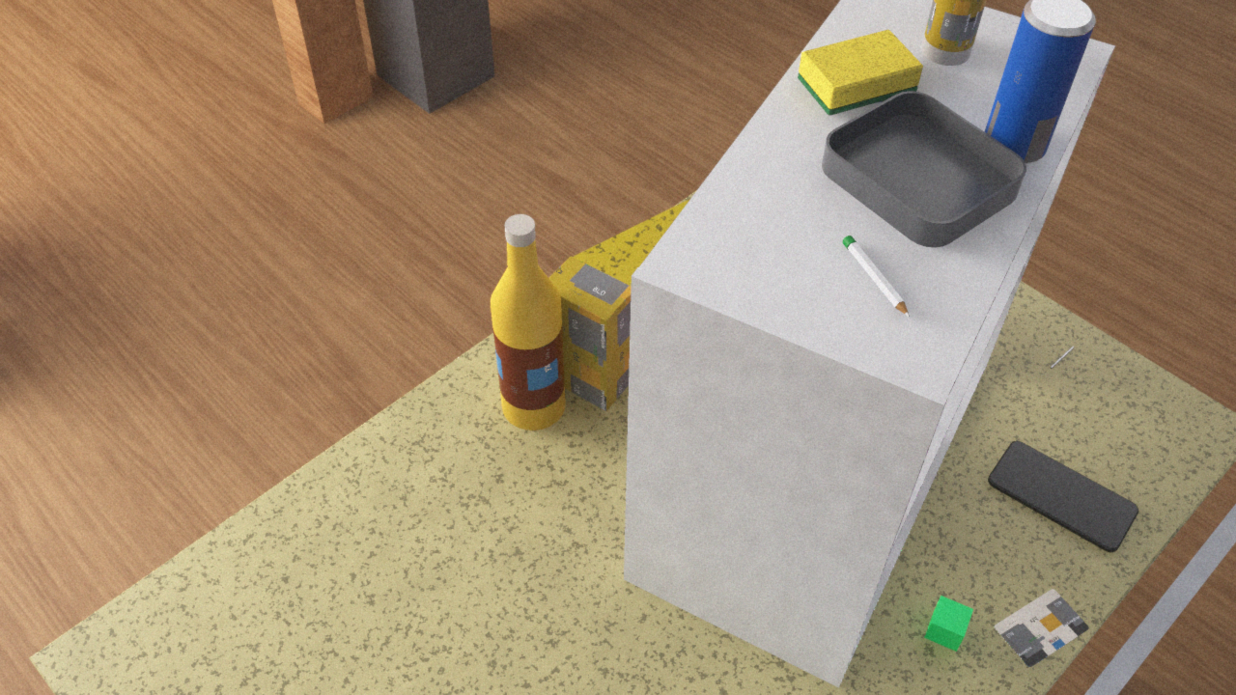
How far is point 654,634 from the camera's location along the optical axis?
1220mm

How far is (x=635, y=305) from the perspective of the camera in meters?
0.915

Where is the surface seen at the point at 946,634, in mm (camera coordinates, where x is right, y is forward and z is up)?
(335, 1197, -293)

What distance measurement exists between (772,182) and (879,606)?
0.519 metres

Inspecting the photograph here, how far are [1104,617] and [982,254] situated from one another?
53.5cm

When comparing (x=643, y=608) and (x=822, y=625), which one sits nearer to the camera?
(x=822, y=625)

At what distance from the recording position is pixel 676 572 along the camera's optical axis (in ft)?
3.900

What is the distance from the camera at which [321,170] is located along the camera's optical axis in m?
2.642

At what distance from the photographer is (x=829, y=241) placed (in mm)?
918

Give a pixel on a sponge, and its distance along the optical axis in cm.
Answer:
(858,71), 100.8 cm

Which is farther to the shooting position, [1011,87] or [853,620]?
[853,620]

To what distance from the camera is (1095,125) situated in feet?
9.067

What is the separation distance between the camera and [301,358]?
90.40 inches

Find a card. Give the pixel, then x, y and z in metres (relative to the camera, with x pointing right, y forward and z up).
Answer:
(1041, 627), at (0.443, 1.228, -0.293)

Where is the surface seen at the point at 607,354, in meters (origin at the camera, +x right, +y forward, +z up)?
(-0.011, 1.322, -0.008)

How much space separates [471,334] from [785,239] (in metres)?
1.483

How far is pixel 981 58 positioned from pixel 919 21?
73mm

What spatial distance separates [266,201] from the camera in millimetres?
2577

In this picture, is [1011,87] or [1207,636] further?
[1207,636]
